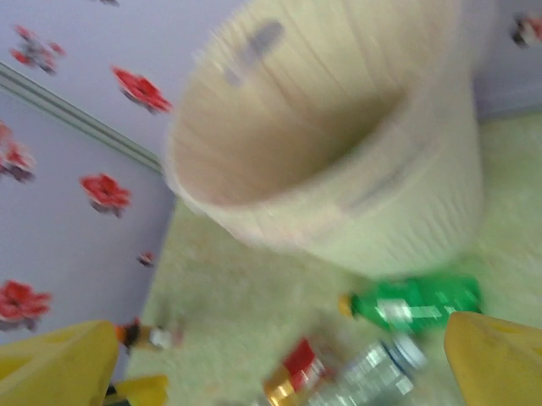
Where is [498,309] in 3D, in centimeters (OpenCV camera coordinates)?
(24.8, 11.7, 35.9)

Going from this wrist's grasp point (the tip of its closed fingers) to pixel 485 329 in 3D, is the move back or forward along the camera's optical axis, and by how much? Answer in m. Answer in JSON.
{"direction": "back", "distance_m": 0.017}

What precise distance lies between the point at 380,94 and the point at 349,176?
279 mm

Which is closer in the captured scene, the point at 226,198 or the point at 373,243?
the point at 373,243

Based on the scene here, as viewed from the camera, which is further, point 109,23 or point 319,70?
point 109,23

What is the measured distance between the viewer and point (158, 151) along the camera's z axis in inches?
31.70

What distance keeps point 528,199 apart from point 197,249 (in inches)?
22.33

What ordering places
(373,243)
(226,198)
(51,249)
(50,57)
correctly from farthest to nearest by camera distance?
(51,249) → (50,57) → (226,198) → (373,243)

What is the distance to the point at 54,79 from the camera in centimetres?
61.0

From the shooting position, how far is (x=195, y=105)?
0.353 metres

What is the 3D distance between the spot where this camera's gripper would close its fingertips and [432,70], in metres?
0.165

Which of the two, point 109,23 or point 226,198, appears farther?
point 109,23

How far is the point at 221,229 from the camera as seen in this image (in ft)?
2.232

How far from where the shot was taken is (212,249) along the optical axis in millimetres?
674

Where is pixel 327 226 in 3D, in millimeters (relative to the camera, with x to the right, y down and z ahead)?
(37, 16, 226)

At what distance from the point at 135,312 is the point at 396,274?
25.41 inches

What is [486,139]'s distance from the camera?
0.438 metres

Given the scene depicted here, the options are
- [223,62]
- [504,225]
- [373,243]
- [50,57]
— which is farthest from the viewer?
[50,57]

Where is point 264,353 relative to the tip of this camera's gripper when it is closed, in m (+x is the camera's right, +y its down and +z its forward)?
(-0.015, 0.195, 0.415)

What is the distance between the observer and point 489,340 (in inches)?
2.90

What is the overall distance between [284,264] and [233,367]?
18.5cm

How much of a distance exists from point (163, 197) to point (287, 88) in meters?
0.561

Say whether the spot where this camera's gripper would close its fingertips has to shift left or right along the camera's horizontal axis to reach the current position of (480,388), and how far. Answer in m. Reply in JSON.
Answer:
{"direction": "right", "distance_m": 0.048}

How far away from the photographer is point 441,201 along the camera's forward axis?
0.874ft

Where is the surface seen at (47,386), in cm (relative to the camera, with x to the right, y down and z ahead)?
(-4.7, 3.8, 6.8)

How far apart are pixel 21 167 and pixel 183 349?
1.534 feet

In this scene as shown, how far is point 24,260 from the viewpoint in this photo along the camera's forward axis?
2.039ft
